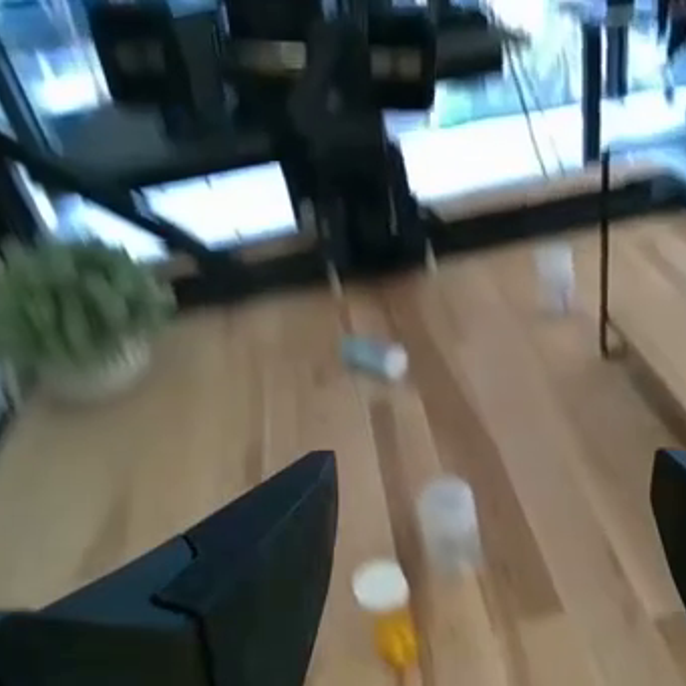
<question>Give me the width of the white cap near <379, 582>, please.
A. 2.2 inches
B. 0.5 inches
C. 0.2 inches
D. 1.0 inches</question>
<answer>D.</answer>
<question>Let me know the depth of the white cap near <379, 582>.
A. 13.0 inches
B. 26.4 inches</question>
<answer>A.</answer>
